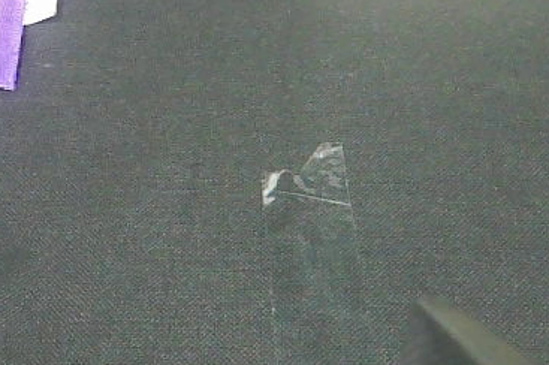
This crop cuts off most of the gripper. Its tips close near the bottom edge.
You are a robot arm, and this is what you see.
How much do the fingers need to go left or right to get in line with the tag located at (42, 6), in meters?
It comes to 0.084m left.

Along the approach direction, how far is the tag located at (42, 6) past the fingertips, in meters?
Still 0.351m.

